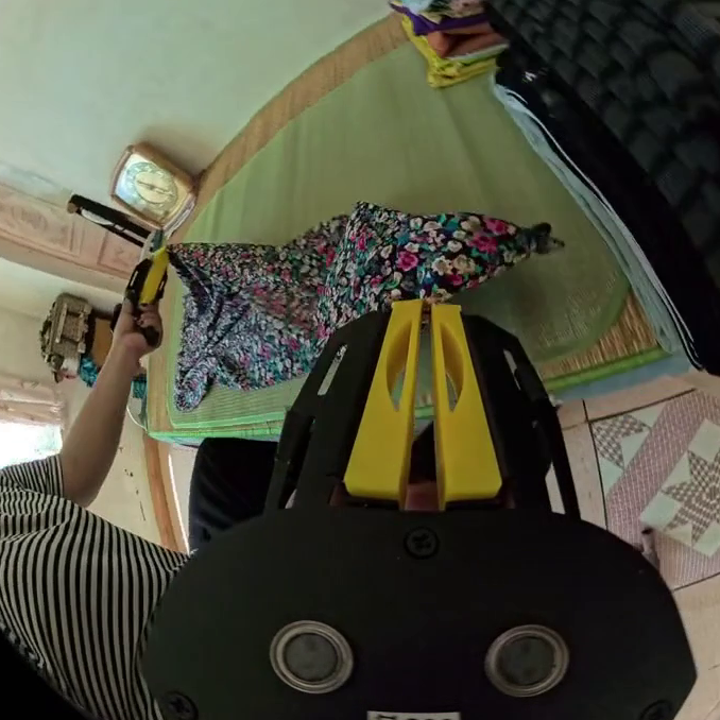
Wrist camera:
Question: distance camera point [516, 190]
Answer in centimetres.
Answer: 23.0 cm, roughly.

Question: how far is it point [653, 274] to point [503, 459]
Answer in centimetres.
Answer: Estimated: 20.0 cm.

Question: Camera distance of point [653, 274]? Answer in centimetres.
Answer: That's 13.5 cm.

Question: Where along the depth axis is point [426, 130], counting from the camera? Answer in centimetres.
Answer: I'd say 31.0 cm.

Question: quick check: point [509, 390] or point [562, 236] closer to cam?
Answer: Point [509, 390] sits closer.

Question: For point [503, 459] and point [523, 107], which is farther from the camera?
Answer: Probably point [523, 107].

Question: Point [516, 190] and point [509, 390]: distance? Answer in centimetres.
Answer: Best guess: 25.5 cm.

